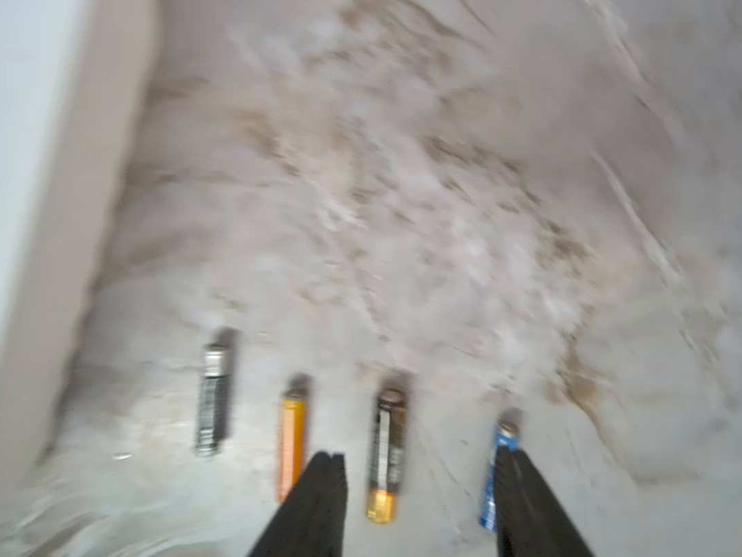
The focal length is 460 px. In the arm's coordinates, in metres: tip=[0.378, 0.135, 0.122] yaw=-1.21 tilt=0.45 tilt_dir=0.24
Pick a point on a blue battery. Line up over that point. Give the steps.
Blue battery: pixel (506, 432)
Spot straight below the gripper: (410, 331)
Gap right in the picture ≈ 0.043 m
Gap up in the picture ≈ -0.044 m
Picture right, in the arm's axes = (cos(yaw), sin(yaw)) = (cos(-1.21), sin(-1.21)) = (0.353, -0.936)
Picture up, in the arm's axes = (-sin(yaw), cos(yaw)) = (0.936, 0.353)
Move = gap right * picture right + gap up * picture up = 0.043 * (0.353, -0.936) + (-0.044) * (0.936, 0.353) = (-0.026, -0.056) m
Target = tip + move = (0.378, 0.135) + (-0.026, -0.056) = (0.352, 0.079) m
Length of the move = sqrt((-0.026)^2 + (-0.056)^2) = 0.062 m
Lined up before the move (within 0.02 m)? 0.062 >= 0.02, so no
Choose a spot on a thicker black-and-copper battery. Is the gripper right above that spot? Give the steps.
Thicker black-and-copper battery: pixel (391, 404)
Spot straight below the gripper: (410, 331)
Gap right in the picture ≈ -0.008 m
Gap up in the picture ≈ -0.027 m
Picture right, in the arm's axes = (cos(yaw), sin(yaw)) = (cos(-1.21), sin(-1.21)) = (0.353, -0.936)
Picture up, in the arm's axes = (-sin(yaw), cos(yaw)) = (0.936, 0.353)
Move = gap right * picture right + gap up * picture up = -0.008 * (0.353, -0.936) + (-0.027) * (0.936, 0.353) = (-0.028, -0.002) m
Target = tip + move = (0.378, 0.135) + (-0.028, -0.002) = (0.350, 0.133) m
Length of the move = sqrt((-0.028)^2 + (-0.002)^2) = 0.028 m
Lined up (within 0.02 m)? 0.028 >= 0.02, so no
